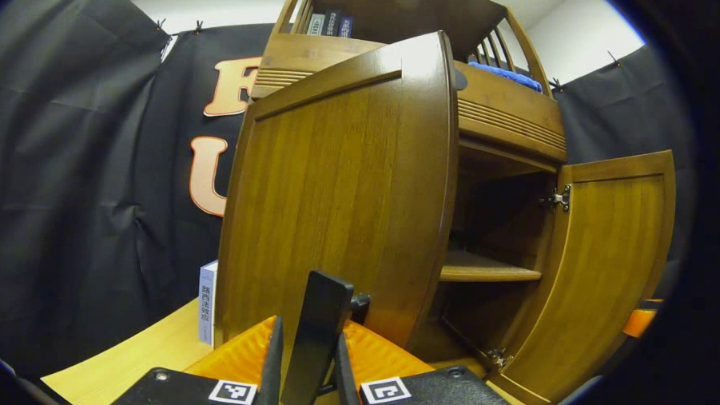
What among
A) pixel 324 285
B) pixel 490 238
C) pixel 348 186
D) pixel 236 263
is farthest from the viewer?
pixel 490 238

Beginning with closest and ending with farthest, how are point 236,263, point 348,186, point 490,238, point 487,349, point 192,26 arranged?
point 348,186 → point 236,263 → point 487,349 → point 490,238 → point 192,26

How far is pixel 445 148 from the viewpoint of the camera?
0.131 m

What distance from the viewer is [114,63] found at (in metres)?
0.469

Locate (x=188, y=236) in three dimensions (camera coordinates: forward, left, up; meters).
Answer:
(0.776, 0.615, -0.150)

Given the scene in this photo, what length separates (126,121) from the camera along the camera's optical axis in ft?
2.049

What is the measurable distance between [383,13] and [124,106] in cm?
100.6

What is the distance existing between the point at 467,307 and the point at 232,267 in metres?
0.576

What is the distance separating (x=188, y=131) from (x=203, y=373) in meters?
0.950

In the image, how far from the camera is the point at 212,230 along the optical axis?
2.628 feet

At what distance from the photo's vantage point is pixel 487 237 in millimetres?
562

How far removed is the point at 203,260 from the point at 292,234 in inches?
32.46

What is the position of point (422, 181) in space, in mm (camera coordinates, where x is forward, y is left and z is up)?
(140, -35, 13)

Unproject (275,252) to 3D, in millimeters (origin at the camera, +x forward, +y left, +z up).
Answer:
(216, 74, -51)

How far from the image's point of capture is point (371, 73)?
170 millimetres

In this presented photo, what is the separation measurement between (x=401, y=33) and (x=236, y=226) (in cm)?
80.7

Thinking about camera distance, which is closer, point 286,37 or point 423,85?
point 423,85

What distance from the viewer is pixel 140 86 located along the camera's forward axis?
2.088 feet

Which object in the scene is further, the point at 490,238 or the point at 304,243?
the point at 490,238

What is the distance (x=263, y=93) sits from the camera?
0.271 meters

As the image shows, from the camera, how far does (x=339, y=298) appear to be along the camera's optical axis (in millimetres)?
119

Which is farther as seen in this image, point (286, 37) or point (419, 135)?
point (286, 37)
